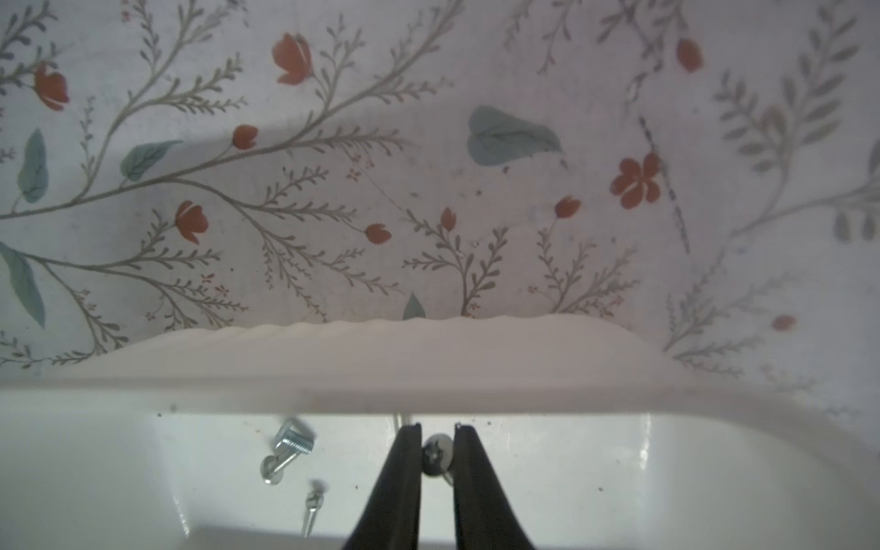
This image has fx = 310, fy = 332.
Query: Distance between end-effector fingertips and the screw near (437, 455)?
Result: ~0.3 cm
